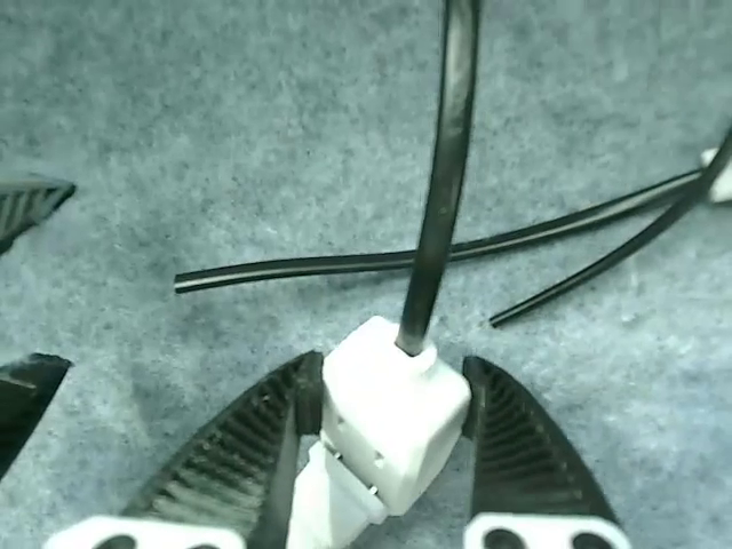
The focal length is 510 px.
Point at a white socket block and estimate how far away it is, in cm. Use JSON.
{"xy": [395, 408], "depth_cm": 10.8}
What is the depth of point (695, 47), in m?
0.115
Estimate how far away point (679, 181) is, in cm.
12.0
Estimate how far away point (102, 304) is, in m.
0.163
